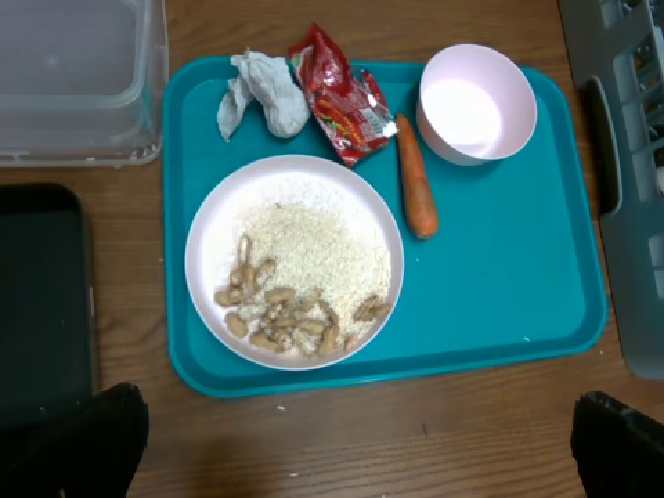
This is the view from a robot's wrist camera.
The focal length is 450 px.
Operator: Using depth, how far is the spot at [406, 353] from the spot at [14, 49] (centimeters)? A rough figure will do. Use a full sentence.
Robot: The straight-line distance between the spot at [406, 353] and the spot at [14, 49] is 43 cm.
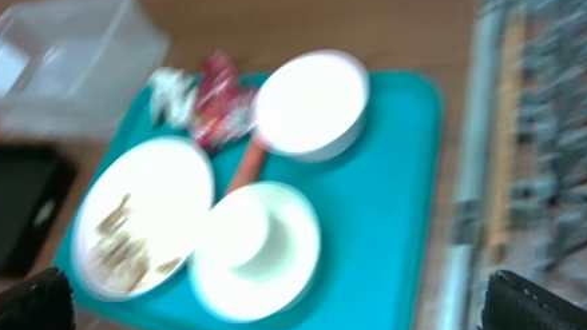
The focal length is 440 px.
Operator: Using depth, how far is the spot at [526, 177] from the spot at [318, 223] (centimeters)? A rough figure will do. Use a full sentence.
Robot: The straight-line distance between the spot at [526, 177] and the spot at [318, 223] is 18 cm.
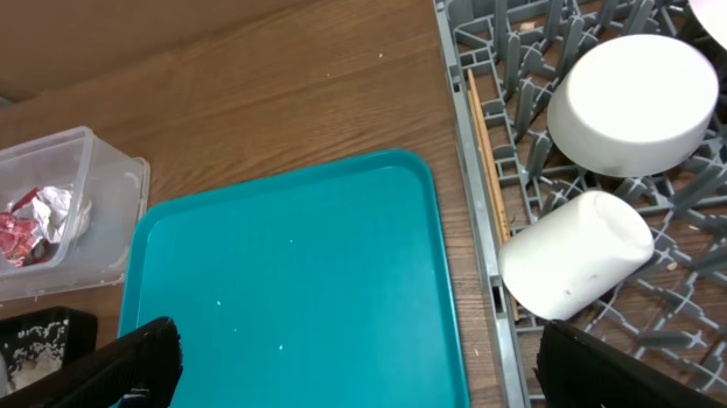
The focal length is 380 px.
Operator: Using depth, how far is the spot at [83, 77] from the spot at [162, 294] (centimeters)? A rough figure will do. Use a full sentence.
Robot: The straight-line distance between the spot at [83, 77] and the spot at [162, 294] is 51 cm.
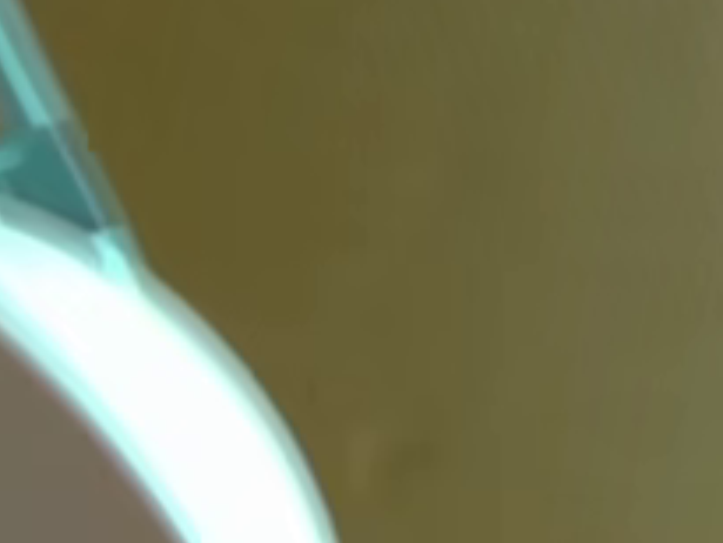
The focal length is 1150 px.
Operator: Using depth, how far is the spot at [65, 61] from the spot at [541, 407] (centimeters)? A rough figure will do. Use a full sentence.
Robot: The straight-line distance between the spot at [65, 61] and the spot at [541, 407] is 23 cm.
